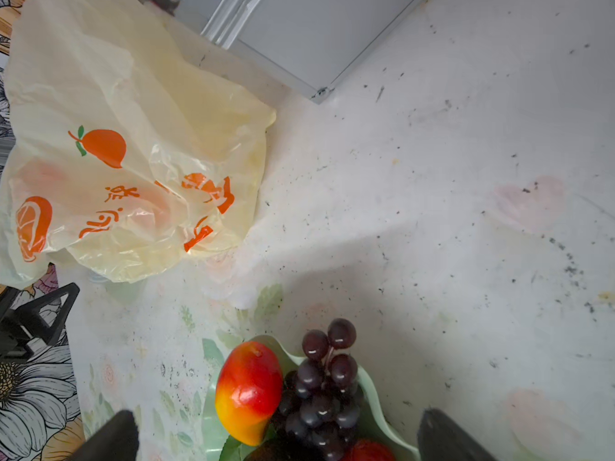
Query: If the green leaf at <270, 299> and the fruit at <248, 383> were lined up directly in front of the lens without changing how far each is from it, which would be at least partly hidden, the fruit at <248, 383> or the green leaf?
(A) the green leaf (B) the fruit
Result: A
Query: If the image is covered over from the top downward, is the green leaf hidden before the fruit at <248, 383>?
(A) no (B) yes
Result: B
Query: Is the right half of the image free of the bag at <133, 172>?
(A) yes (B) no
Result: A
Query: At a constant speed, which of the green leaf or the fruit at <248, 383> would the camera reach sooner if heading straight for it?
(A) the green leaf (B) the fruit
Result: B
